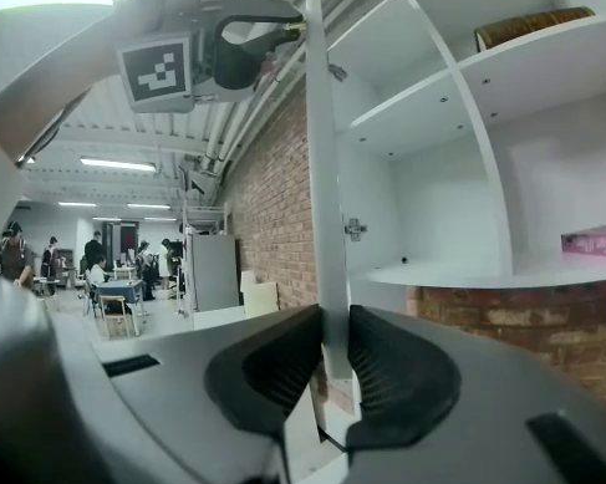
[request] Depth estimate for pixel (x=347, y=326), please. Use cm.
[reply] 11.1 centimetres
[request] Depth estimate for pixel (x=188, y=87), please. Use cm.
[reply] 11.5 centimetres
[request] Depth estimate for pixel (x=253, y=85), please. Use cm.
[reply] 15.1 centimetres
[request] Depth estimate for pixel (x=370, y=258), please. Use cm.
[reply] 41.3 centimetres
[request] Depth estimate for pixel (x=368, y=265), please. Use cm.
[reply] 40.7 centimetres
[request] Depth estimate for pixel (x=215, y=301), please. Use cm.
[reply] 215.8 centimetres
